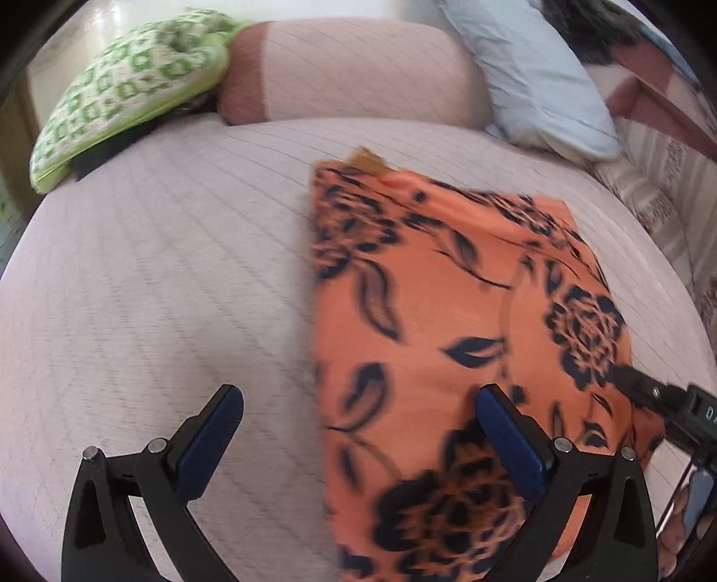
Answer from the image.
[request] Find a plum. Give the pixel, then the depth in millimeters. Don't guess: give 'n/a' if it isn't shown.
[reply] n/a
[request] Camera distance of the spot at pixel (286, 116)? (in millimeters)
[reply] 390 mm
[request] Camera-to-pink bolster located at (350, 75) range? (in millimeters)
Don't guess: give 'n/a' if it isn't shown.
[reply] 352 mm
